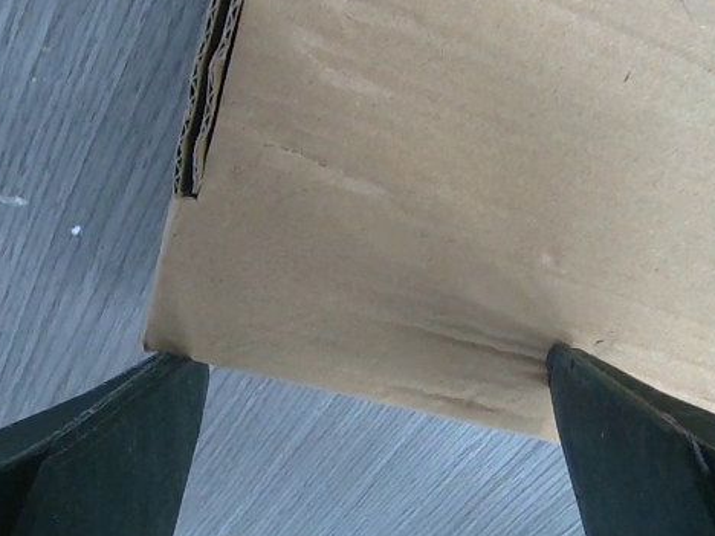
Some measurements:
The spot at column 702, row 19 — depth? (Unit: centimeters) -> 11.5
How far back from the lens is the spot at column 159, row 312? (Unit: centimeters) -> 12.3
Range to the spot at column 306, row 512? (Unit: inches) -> 8.2
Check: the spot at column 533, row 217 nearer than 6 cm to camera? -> no
